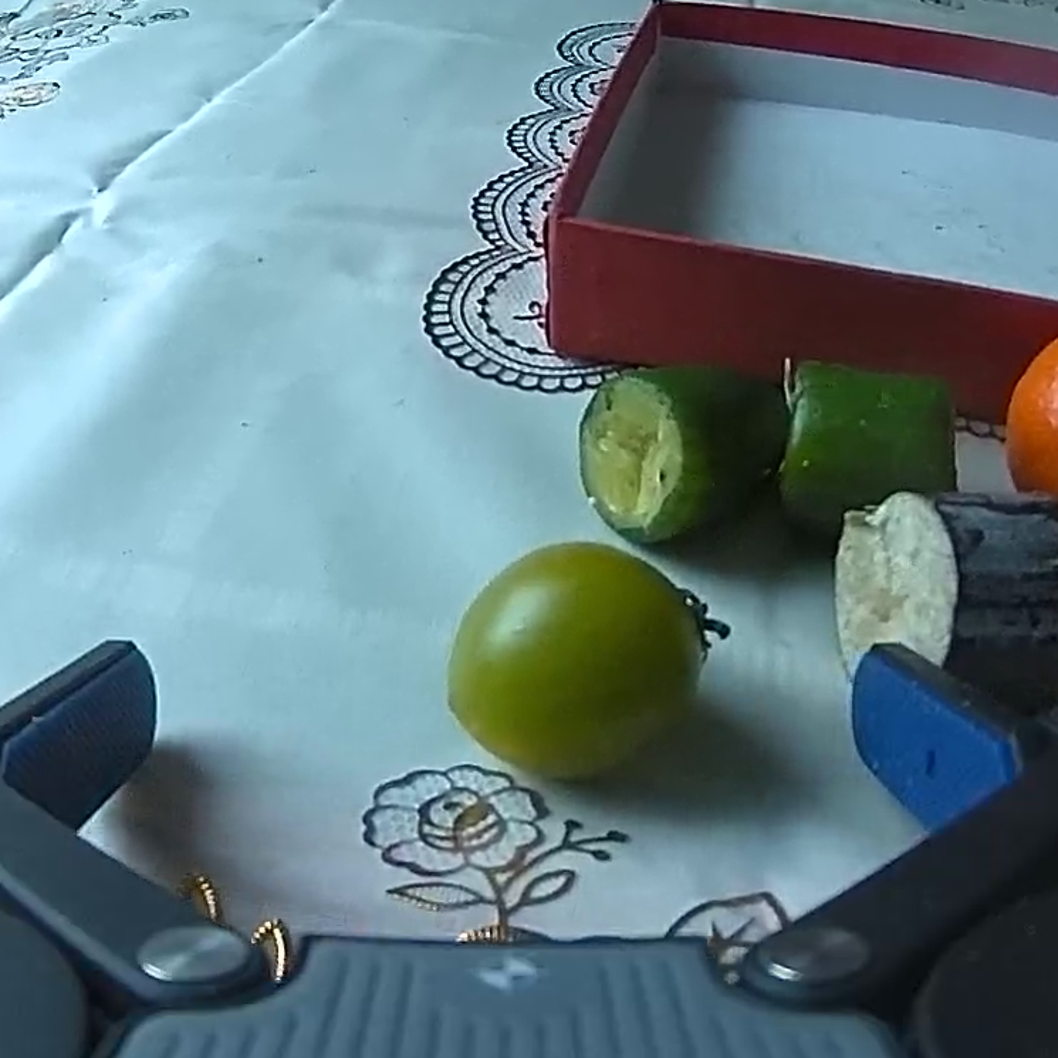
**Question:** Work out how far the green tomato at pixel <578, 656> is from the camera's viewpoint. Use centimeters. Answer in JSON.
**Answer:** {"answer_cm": 13.8}

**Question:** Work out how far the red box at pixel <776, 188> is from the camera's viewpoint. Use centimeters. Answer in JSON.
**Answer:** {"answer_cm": 30.7}

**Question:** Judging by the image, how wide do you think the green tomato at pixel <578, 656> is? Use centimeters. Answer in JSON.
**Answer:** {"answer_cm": 3.2}

